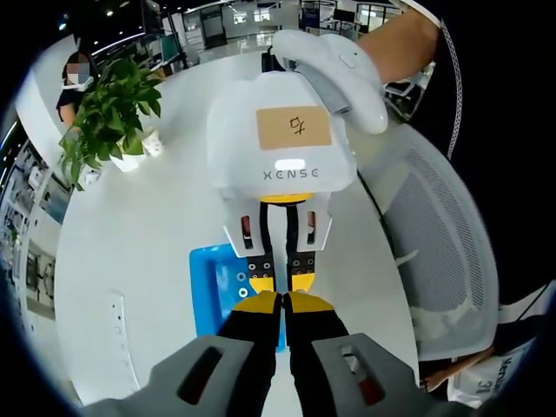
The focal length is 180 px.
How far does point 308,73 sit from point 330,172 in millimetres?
42

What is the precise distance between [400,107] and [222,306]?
2.434m

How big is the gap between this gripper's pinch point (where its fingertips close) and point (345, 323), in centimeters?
20.2

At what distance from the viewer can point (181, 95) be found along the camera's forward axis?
2.245 feet

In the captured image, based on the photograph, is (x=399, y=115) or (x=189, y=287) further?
(x=399, y=115)

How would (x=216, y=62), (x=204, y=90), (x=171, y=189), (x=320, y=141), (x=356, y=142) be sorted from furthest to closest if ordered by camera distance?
1. (x=356, y=142)
2. (x=216, y=62)
3. (x=204, y=90)
4. (x=171, y=189)
5. (x=320, y=141)

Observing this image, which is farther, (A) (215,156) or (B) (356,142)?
(B) (356,142)

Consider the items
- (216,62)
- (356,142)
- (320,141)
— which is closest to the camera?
(320,141)

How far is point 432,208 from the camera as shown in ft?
0.823

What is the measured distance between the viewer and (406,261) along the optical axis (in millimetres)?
291

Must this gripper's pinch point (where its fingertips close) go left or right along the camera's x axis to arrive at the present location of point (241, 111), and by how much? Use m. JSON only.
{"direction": "left", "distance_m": 0.018}

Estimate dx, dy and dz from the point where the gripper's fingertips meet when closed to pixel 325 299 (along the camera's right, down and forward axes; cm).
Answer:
(6.6, 8.6, 14.8)

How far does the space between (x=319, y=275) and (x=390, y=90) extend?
7.020ft

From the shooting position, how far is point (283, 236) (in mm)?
320

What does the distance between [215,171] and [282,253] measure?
0.852 ft

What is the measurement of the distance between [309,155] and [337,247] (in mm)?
275

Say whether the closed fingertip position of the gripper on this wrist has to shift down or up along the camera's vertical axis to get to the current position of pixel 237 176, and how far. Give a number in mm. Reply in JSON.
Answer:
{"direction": "up", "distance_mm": 70}

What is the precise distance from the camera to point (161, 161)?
0.443 metres

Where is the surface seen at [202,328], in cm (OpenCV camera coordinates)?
(-11.6, 17.5, 20.9)

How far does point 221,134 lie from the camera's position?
62mm

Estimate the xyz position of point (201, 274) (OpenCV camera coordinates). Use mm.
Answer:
(-131, 108, 268)

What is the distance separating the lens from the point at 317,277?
0.282m

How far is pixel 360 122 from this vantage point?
0.066 meters

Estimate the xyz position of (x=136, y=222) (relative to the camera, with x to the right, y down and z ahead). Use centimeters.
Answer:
(-35.4, 3.3, 34.5)

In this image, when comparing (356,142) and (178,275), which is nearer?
(178,275)

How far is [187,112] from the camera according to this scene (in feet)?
1.883

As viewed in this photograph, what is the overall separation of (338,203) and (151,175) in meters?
0.488
